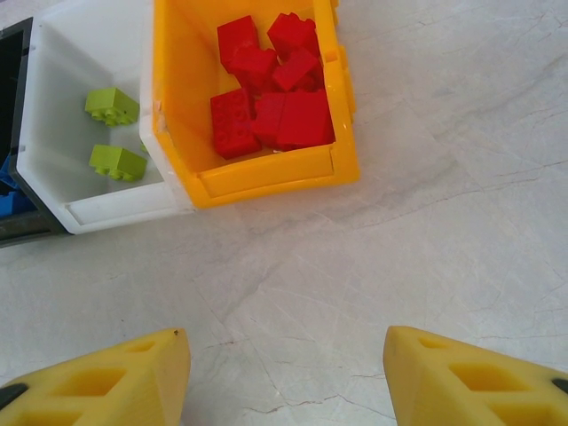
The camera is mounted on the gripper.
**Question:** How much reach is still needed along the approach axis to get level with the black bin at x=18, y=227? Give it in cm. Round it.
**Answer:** 19 cm

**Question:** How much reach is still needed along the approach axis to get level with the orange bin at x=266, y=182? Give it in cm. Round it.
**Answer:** 15 cm

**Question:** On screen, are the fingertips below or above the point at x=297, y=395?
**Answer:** above

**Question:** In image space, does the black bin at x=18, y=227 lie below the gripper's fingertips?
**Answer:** no

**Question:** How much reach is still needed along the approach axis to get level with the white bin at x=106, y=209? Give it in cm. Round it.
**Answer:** 18 cm

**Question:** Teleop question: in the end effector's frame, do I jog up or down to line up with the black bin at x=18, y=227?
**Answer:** down

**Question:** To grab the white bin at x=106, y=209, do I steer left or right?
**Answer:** left

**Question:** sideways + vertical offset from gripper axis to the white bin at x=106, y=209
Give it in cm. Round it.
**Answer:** 14 cm left and 4 cm down

